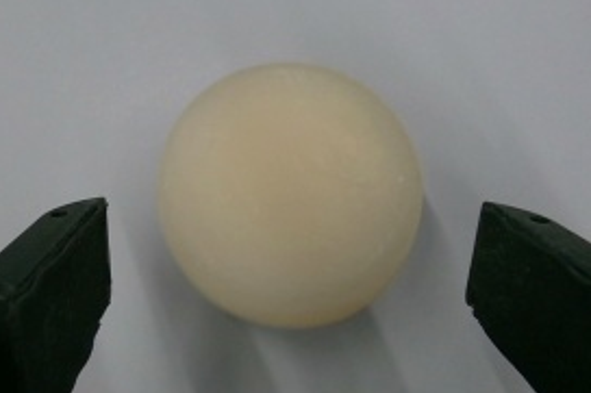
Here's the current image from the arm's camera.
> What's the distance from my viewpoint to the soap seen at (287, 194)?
About 11.0 cm
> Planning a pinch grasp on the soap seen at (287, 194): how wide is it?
About 6.4 cm
